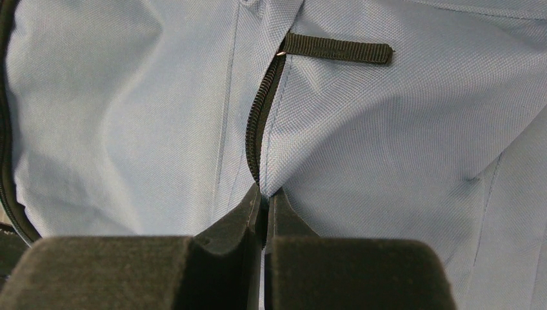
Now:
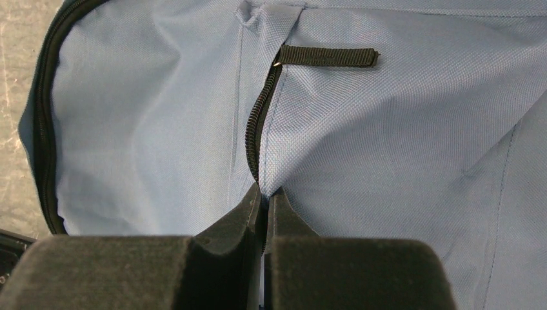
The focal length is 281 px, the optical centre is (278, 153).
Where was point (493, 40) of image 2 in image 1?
[504, 44]
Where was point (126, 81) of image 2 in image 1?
[98, 51]
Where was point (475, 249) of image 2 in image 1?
[458, 251]
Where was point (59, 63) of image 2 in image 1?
[15, 26]
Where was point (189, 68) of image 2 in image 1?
[174, 43]
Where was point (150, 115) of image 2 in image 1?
[126, 93]
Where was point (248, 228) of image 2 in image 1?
on the gripper
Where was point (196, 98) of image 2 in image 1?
[180, 78]
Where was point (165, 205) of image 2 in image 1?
[141, 192]
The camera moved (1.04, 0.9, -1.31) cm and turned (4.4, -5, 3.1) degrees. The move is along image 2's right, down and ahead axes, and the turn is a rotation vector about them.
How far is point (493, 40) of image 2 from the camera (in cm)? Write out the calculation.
In image 1: (504, 44)
Lens distortion: small
With the camera's turn undone = (504, 44) rotated by (-4.4, 5, -3.1) degrees = (534, 48)
Shift in x = 534 - 493 = 41 px
Pixels from centre = 534 - 278 = 256 px
Depth = (focal length × move right - pixels from centre × move ahead) / shift = (281 × 1.04 - 256 × (-1.31)) / 41 = (292.24 - (-335.36)) / 41 = 627.6 / 41 = 15.3 cm
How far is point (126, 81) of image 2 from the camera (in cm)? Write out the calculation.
In image 1: (98, 51)
Lens distortion: small
With the camera's turn undone = (98, 51) rotated by (-4.4, 5, -3.1) degrees = (130, 88)
Shift in y = 88 - 81 = 7 px, too small to triangulate
Depth by eye ≈ 22.6 cm
